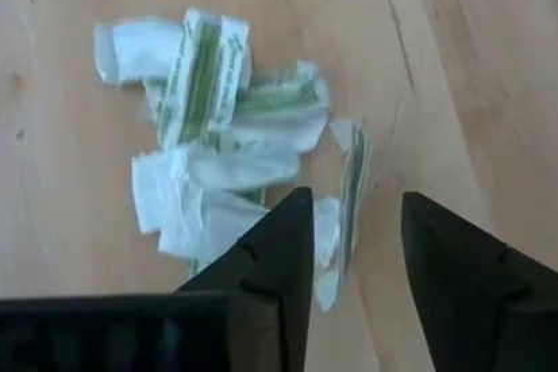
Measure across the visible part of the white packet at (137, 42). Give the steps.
Actual size ≈ 2.0 cm
Opposite edges: (135, 20), (142, 78)
Apparent size = √((142 − 135)² + (78 − 20)²) = 58 px
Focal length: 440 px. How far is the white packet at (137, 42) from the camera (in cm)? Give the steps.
Distance from the camera = focal length × actual size ÷ apparent size = 440 × 2.0 ÷ 58 = 15.2 cm
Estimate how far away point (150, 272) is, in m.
0.14
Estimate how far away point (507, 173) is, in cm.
14.4
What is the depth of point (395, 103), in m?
0.15
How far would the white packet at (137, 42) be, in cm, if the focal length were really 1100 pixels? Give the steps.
Distance from the camera = focal length × actual size ÷ apparent size = 1100 × 2.0 ÷ 58 = 37.9 cm
